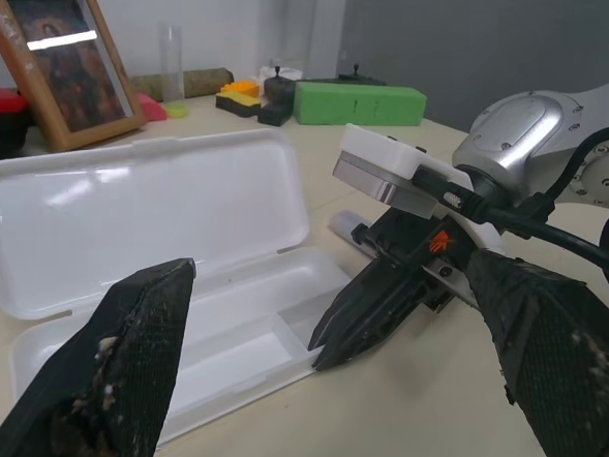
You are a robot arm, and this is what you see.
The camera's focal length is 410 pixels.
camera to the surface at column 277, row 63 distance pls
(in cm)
I'd estimate 75.8 cm.

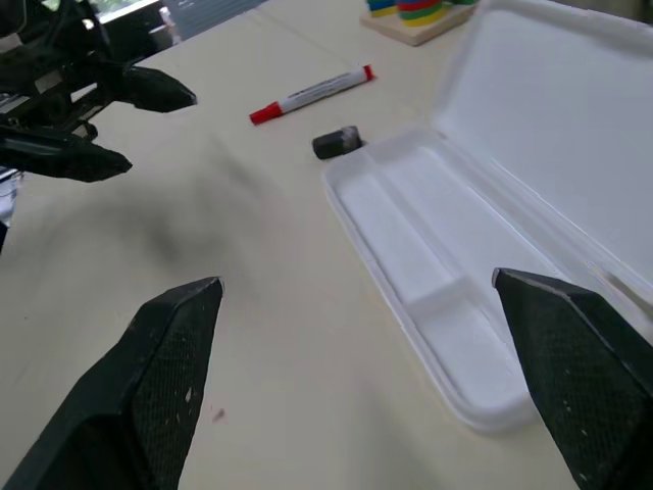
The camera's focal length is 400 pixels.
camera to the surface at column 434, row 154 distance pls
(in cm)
I'd estimate 29.3 cm.

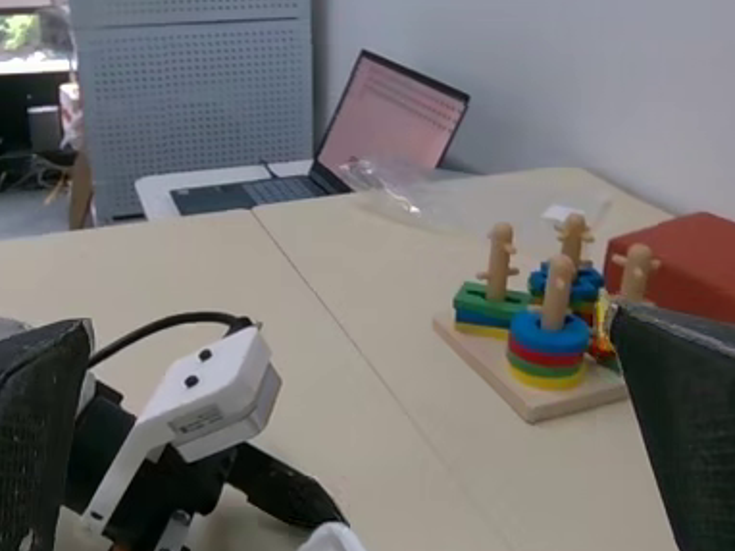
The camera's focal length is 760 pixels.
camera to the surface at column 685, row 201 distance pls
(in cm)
I'd estimate 79.1 cm.

